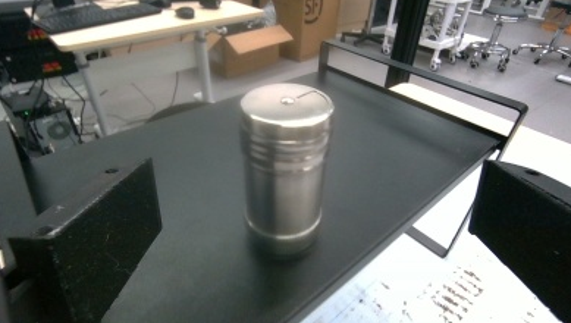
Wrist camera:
Point to a steel canister.
<286, 175>
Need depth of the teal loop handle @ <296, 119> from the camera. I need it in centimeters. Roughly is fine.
I can't see the teal loop handle here.
Can you estimate how far the low black shelf @ <382, 150> is from the spot at pixel <234, 121> in centimeters? Roughly is fine.
Somewhere around 13 cm.
